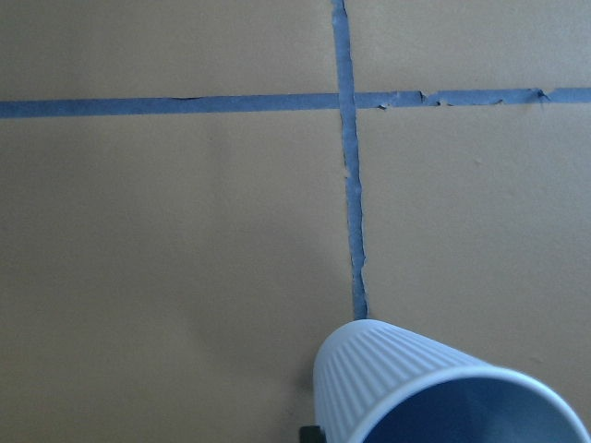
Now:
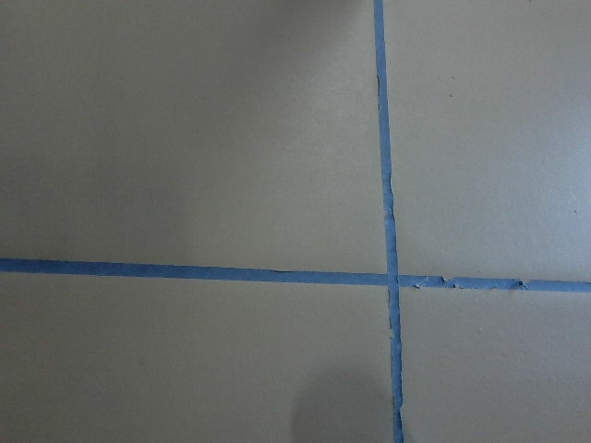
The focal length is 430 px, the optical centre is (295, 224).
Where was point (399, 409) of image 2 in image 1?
[360, 269]
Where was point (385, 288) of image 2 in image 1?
[336, 112]
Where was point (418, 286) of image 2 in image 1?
[385, 106]
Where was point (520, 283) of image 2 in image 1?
[539, 94]
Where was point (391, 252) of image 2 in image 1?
[344, 61]
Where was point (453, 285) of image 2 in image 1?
[438, 102]
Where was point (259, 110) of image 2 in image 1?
out of view
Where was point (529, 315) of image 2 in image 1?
[553, 136]
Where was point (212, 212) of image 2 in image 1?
[80, 25]
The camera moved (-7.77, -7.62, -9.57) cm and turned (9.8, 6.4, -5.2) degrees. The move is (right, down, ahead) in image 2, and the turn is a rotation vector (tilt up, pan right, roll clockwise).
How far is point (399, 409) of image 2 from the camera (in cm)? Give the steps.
Match in image 1: (360, 269)
Lens distortion: small
Corrected for the turn = (360, 269) rotated by (-9.8, -6.4, 5.2) degrees = (305, 348)
Shift in x = 305 - 399 = -94 px
Pixels from centre = 305 - 295 = 10 px
Depth = (focal length × move right - pixels from centre × move ahead) / shift = (430 × (-7.77) - 10 × (-9.57)) / (-94) = (-3341.1 - (-95.7)) / (-94) = -3245.4 / (-94) = 34.5 cm
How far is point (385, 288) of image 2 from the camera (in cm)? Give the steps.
Match in image 1: (336, 112)
Lens distortion: small
Corrected for the turn = (336, 112) rotated by (-9.8, -6.4, 5.2) degrees = (294, 190)
Shift in y = 190 - 288 = -98 px
Pixels from centre = 190 - 224 = -34 px
Depth = (focal length × move down - pixels from centre × move ahead) / shift = (430 × (-7.62) - (-34) × (-9.57)) / (-98) = (-3276.6 - 325.38) / (-98) = -3601.98 / (-98) = 36.8 cm
